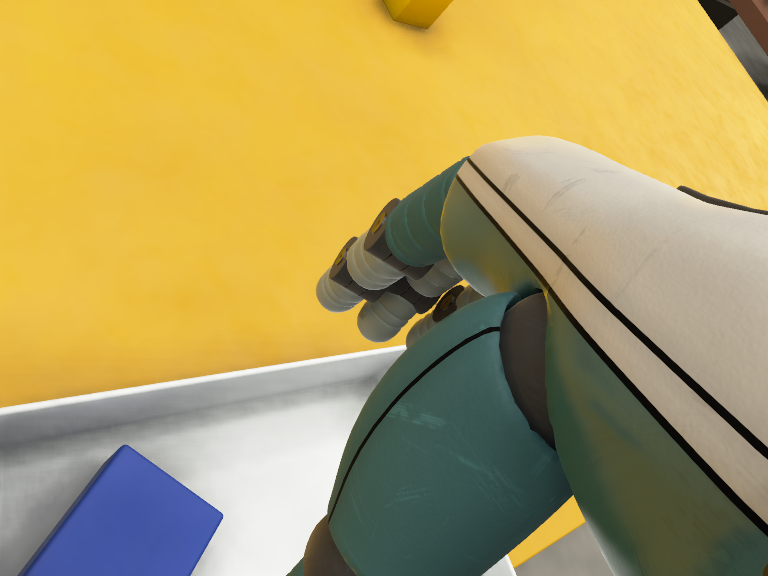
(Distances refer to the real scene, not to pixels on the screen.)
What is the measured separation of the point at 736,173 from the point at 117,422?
1.006m

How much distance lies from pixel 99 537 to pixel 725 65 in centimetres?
142.3

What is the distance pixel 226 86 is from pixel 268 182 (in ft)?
0.244

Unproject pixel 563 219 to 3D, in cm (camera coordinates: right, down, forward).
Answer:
(2.4, -0.9, 9.5)

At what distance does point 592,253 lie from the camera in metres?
0.084

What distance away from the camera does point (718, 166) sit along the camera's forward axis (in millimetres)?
1013

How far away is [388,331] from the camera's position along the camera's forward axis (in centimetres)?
22.1

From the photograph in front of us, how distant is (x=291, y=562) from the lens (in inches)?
12.70

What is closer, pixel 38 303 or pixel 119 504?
pixel 119 504

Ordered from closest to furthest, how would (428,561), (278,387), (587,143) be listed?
(428,561) → (278,387) → (587,143)

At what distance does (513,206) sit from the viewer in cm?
10.9

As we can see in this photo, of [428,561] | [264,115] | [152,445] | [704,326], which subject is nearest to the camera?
[704,326]

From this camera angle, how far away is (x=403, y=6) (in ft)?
2.066

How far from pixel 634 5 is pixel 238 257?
101.8 cm

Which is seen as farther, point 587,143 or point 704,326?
point 587,143

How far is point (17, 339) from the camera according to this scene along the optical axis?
0.987 feet

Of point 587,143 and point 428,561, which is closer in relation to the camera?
point 428,561

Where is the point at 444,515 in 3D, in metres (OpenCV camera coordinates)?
(0.008, 0.030, 0.093)

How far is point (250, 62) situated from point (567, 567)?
141.4 centimetres

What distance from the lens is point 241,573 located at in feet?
1.005

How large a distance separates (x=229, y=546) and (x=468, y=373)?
0.253 meters

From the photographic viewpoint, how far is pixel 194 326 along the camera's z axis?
1.171ft

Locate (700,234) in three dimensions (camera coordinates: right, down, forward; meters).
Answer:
(0.033, -0.006, 0.075)
